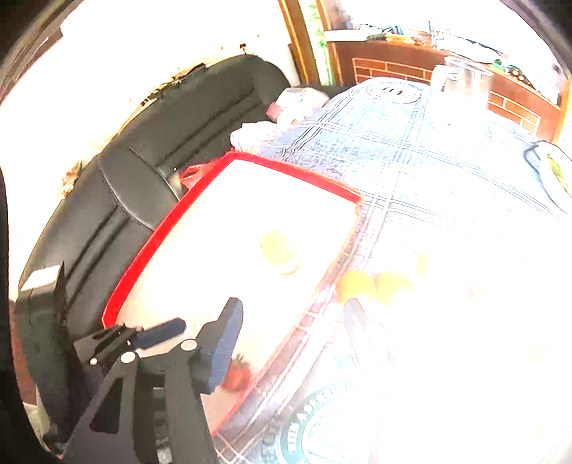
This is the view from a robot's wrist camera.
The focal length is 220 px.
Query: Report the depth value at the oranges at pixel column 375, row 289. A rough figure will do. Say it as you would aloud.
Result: One hundred sixty-nine millimetres
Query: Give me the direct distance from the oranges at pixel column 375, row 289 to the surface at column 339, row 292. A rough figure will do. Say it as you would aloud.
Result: Thirty millimetres
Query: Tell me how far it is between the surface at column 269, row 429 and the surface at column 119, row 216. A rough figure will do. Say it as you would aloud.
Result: Eight hundred eighty millimetres
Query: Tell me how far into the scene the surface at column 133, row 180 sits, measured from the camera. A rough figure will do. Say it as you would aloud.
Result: Six hundred sixty-two millimetres
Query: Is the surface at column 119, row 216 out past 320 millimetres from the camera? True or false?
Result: True
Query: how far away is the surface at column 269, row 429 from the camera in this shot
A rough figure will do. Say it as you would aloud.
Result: One hundred thirty-nine millimetres
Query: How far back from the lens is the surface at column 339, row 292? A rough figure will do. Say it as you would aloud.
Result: One hundred seventy-four millimetres
